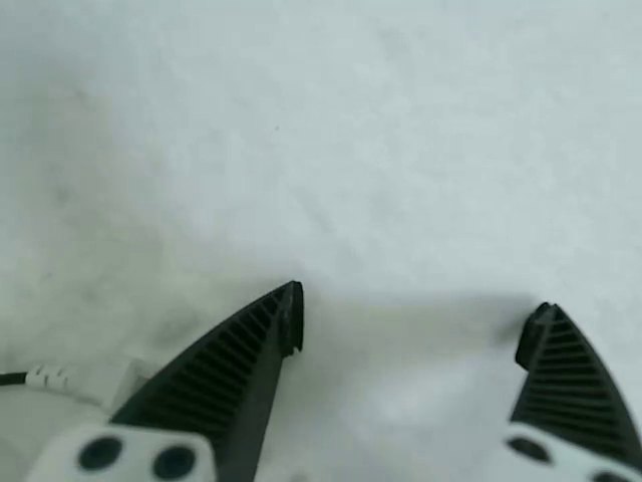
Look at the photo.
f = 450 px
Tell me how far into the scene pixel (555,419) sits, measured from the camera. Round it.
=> 8 centimetres.
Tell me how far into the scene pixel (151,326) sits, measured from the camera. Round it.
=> 13 centimetres.
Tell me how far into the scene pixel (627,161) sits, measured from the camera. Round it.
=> 11 centimetres.
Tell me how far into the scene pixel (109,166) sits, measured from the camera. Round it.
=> 12 centimetres.
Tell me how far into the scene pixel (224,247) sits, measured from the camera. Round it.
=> 13 centimetres.
